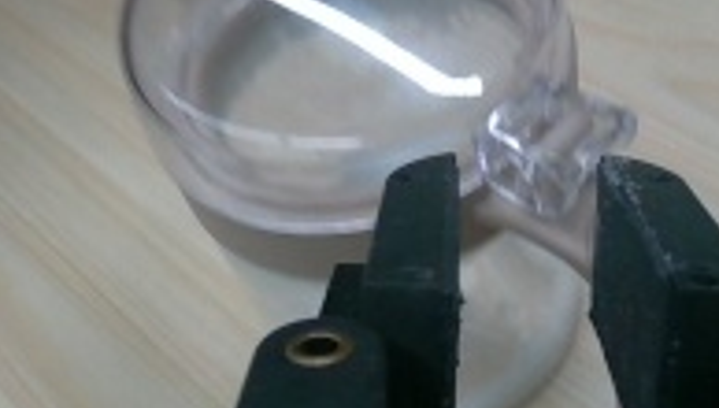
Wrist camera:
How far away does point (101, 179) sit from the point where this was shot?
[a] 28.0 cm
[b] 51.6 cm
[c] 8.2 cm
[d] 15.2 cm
a
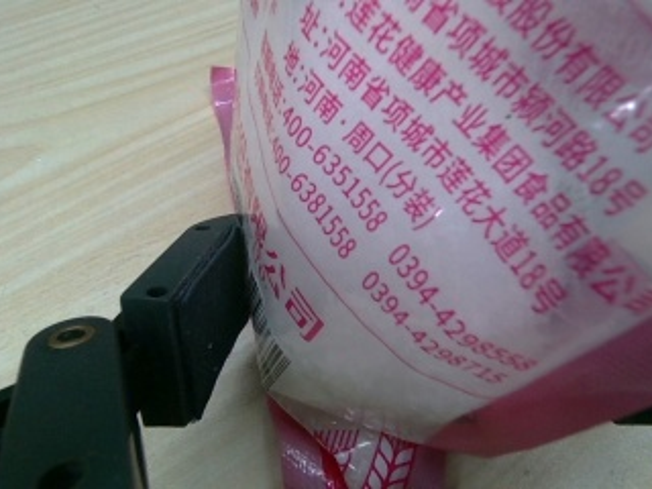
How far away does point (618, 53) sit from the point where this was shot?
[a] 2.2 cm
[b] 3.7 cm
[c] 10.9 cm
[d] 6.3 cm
b
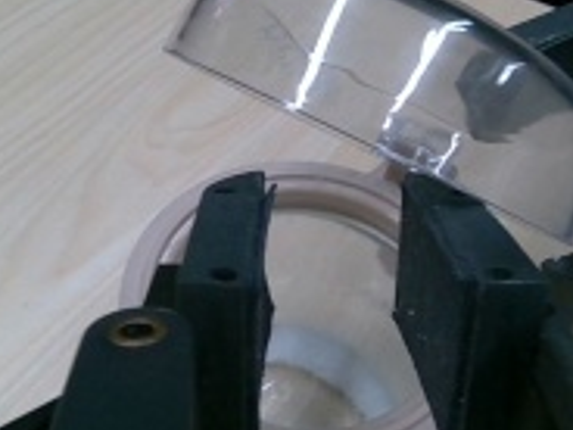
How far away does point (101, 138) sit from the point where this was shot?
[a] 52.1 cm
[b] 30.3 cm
b
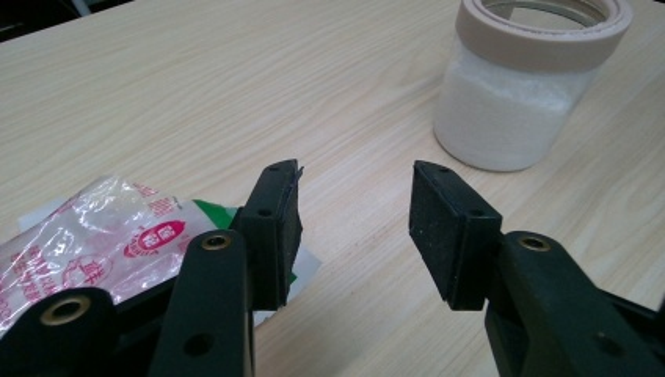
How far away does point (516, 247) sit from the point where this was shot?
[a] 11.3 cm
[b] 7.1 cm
b
